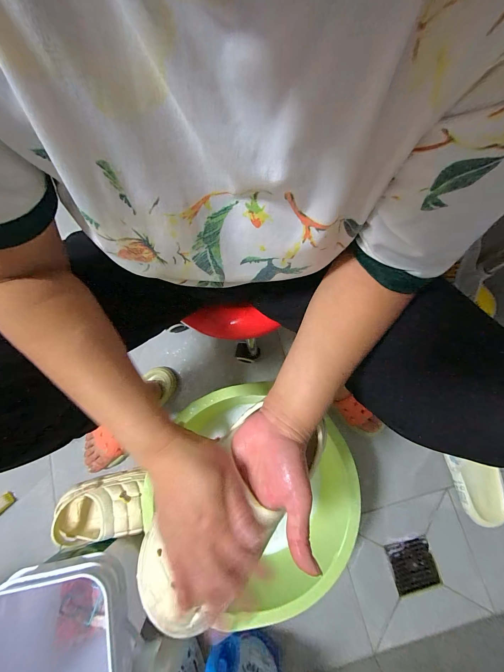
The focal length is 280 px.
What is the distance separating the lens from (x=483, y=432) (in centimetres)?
28.6

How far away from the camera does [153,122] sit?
0.16 meters

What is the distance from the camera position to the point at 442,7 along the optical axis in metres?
0.11

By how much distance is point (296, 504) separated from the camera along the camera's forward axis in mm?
242

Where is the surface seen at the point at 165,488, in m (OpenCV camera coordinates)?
(-0.079, 0.139, 0.256)

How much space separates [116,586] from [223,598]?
34.5 cm

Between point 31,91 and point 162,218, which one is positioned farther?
point 162,218

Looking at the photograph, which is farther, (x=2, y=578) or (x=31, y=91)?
(x=2, y=578)

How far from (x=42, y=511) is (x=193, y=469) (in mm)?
658

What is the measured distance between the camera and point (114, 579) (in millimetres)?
460

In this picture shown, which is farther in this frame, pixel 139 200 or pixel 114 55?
pixel 139 200

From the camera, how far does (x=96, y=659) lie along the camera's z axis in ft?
1.83

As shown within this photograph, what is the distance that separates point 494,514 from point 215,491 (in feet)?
2.29

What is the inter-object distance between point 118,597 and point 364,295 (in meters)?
0.59

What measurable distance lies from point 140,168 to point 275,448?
0.811 ft

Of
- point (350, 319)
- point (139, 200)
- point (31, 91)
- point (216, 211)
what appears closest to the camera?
point (31, 91)

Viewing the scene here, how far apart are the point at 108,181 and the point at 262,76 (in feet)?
0.35

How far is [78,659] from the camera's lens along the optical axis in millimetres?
539

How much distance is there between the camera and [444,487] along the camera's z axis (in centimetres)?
63.7

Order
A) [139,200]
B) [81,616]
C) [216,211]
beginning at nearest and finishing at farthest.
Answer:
[139,200]
[216,211]
[81,616]

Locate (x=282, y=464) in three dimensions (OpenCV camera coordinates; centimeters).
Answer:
(2.8, 11.9, 25.8)

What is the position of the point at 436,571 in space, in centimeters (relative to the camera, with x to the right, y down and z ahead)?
(41.0, 52.5, 62.3)

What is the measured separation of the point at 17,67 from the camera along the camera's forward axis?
12.4 cm
